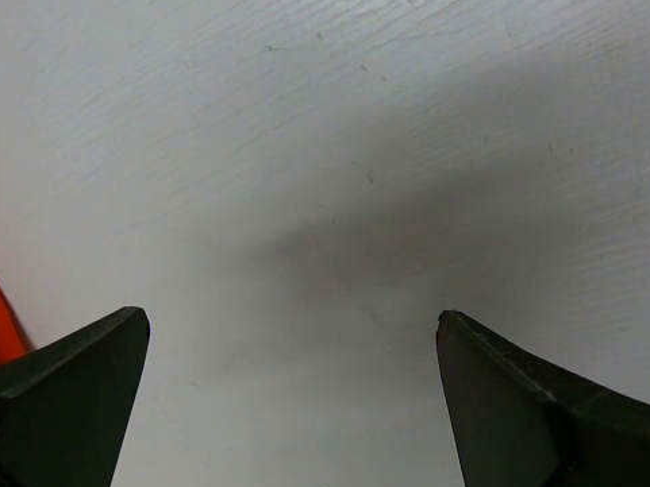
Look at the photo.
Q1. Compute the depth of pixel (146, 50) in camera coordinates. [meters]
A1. Roughly 0.198m.

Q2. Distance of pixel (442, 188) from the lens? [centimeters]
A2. 19.1cm or so.

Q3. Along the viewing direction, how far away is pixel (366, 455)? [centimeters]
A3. I'd estimate 24.9cm.

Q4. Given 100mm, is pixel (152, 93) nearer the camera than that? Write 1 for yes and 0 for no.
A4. 0

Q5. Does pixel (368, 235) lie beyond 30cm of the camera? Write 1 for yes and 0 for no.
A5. 0

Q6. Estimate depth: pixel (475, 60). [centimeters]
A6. Around 17.2cm.

